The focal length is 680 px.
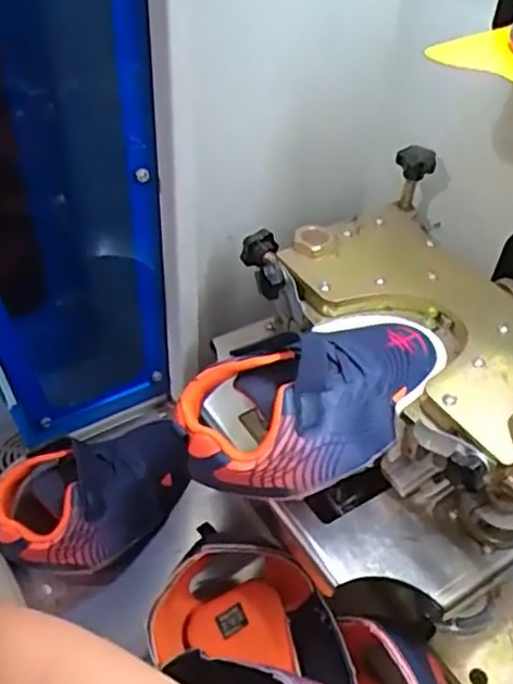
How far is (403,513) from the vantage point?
52.5 cm

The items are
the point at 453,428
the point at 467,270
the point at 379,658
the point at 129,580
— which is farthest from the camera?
the point at 129,580

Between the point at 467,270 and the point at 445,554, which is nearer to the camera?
the point at 445,554

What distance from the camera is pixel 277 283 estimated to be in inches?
22.47

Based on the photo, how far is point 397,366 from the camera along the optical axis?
19.98 inches

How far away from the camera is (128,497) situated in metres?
0.642

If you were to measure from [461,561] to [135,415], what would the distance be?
0.394m

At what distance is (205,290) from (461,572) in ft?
1.110

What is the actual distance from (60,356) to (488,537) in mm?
630

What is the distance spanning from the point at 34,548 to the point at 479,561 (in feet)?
1.198

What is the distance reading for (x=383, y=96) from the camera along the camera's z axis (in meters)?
0.630

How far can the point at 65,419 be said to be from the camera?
70.4cm

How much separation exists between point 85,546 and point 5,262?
46.2cm

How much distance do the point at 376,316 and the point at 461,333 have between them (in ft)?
0.229

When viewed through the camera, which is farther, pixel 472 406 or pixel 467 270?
pixel 467 270

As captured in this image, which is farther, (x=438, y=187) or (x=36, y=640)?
(x=438, y=187)

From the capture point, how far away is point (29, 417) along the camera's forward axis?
678 millimetres

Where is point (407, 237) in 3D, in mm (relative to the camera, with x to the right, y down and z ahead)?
(136, -95, 616)

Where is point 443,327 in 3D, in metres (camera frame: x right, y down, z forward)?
(0.151, -0.012, 0.551)

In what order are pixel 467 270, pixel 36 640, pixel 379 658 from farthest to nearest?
pixel 467 270 > pixel 379 658 > pixel 36 640

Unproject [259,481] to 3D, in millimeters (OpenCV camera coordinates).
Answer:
(2, 91, 443)

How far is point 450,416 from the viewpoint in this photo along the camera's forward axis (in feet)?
1.527

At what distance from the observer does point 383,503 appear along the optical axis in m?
0.523
